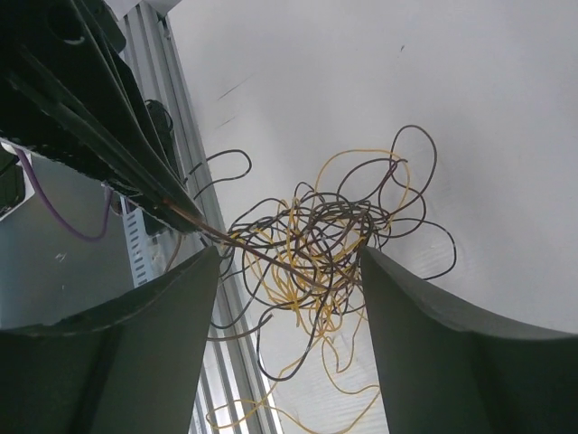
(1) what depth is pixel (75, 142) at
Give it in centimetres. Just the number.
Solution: 10.1
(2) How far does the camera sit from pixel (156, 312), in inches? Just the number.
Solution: 3.3
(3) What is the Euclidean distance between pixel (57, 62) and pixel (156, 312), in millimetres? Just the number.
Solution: 69
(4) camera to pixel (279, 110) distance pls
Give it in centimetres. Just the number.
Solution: 43.6
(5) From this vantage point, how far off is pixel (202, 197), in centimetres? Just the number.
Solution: 46.9
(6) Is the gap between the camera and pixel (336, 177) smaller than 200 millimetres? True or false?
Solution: False.
